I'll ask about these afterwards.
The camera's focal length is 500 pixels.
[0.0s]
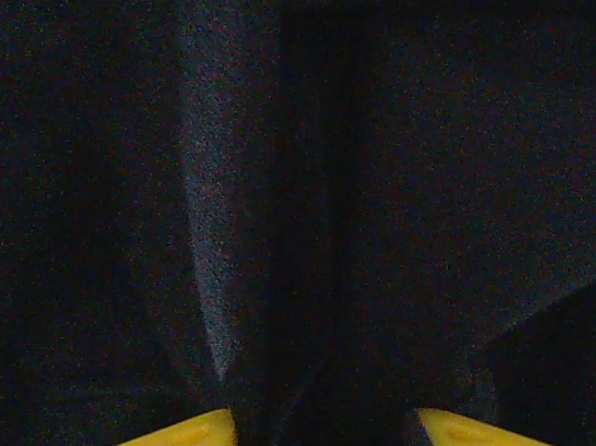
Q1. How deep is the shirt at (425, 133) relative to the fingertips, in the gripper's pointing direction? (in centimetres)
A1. 3.6

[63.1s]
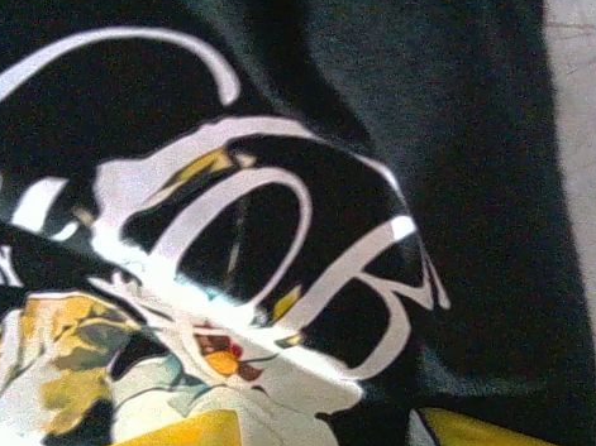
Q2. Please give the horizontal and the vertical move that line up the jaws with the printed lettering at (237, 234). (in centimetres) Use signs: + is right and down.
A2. -1.6, -3.5

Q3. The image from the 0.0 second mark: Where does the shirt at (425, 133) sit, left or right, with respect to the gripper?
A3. right

